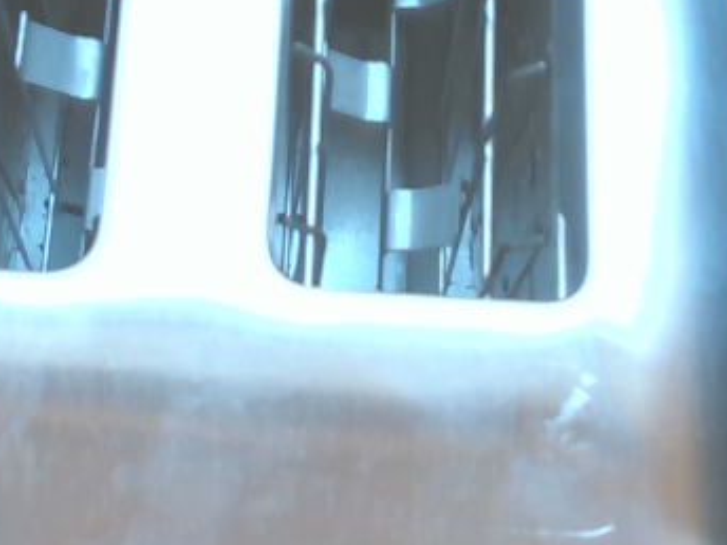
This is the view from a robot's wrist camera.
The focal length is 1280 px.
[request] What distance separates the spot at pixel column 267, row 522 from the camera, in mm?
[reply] 136 millimeters
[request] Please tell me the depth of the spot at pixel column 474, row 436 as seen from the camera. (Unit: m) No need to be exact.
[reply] 0.14 meters
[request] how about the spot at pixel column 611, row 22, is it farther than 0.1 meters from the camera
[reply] yes
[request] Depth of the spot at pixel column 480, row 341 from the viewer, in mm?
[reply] 145 millimeters
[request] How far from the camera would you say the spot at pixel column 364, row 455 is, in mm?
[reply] 139 millimeters
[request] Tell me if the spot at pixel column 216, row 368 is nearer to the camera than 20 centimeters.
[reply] yes
